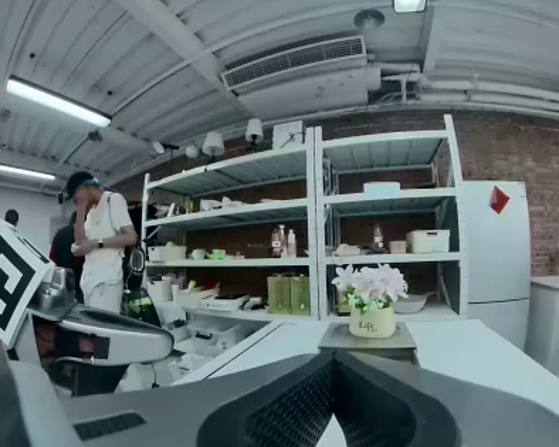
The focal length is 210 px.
Input: Tell me how far into the scene the flowers at (x=369, y=298) sits, measured from the camera.
Output: Around 0.44 m.
Input: For this image, determine the depth of the surface at (x=413, y=170).
Output: Around 1.76 m.
Input: Which object has the greater depth, the surface at (x=342, y=327) or the surface at (x=278, y=51)?
Output: The surface at (x=278, y=51).
Input: how far away is the surface at (x=250, y=285) from the camera in this shot
Output: Around 2.31 m.
